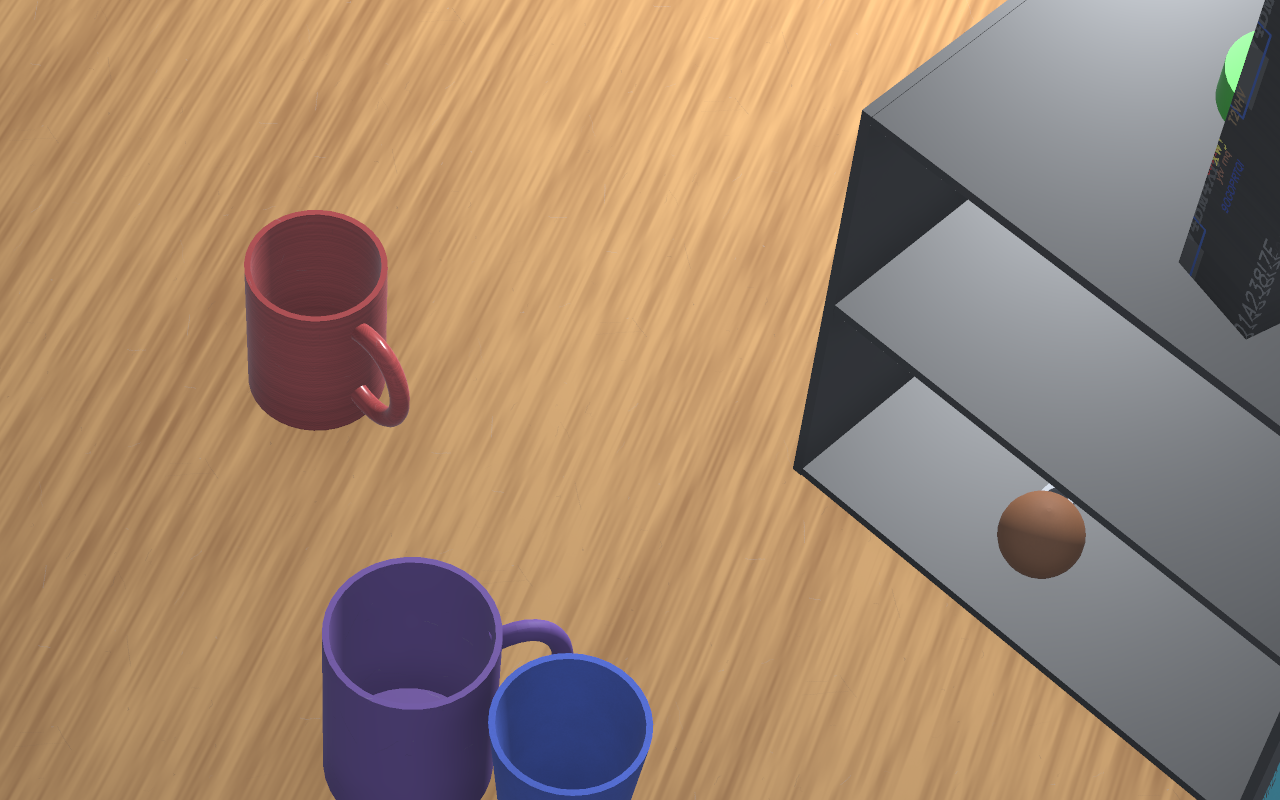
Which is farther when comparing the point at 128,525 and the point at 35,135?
the point at 35,135

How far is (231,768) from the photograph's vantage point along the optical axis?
4.922 feet

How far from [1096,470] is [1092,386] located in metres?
0.048

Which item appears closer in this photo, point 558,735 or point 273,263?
point 558,735

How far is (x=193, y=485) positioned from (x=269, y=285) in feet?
0.349

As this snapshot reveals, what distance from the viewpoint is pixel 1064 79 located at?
56.26 inches

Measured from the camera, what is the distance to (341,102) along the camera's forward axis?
5.733 ft

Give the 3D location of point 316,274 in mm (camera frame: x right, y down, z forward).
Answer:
(-161, -63, 1623)

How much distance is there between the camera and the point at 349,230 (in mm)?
1589

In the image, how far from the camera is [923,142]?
55.16 inches

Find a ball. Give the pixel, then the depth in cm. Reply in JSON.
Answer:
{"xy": [1041, 534], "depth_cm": 155.8}

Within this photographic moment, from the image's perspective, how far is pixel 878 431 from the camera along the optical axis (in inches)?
64.41

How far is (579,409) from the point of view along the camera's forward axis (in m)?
1.637

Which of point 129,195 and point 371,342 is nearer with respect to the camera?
point 371,342

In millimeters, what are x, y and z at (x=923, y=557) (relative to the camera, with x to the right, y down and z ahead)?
(139, 77, 1592)

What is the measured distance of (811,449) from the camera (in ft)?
5.286

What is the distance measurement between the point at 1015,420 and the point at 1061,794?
0.183 m

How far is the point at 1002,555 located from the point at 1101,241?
249mm
